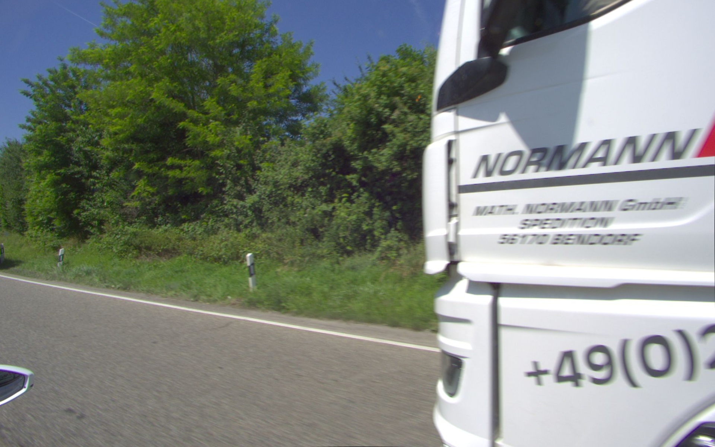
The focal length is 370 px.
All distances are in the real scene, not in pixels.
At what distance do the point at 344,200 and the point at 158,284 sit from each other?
5399 millimetres

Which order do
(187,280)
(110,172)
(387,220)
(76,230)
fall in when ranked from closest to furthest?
(187,280) < (387,220) < (110,172) < (76,230)

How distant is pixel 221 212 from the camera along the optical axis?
1456 centimetres

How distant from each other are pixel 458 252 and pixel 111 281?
9473 millimetres

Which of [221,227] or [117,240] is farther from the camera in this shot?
[117,240]

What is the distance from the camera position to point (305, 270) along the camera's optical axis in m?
9.95

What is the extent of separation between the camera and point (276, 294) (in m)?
7.26

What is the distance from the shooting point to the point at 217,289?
8244 millimetres

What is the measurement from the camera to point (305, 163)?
11.4 metres

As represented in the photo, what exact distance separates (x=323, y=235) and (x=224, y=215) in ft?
16.6

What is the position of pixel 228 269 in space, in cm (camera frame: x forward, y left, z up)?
(1061, 377, -109)

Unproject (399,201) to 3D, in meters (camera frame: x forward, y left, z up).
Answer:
(10.46, -1.17, 0.79)

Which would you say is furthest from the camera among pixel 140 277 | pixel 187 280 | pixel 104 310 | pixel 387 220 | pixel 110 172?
pixel 110 172

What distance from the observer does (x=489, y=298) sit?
22.8 feet

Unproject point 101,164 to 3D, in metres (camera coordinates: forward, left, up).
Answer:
(18.56, 13.03, 3.21)

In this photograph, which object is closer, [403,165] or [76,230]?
[403,165]

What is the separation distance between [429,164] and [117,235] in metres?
14.6

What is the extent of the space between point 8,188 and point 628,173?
46.7 m

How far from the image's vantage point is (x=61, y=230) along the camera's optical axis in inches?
858

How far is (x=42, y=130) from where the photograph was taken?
18.6m

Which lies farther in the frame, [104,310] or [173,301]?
[173,301]

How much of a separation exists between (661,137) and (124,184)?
792 inches

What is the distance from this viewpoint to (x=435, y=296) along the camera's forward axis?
7.42 metres
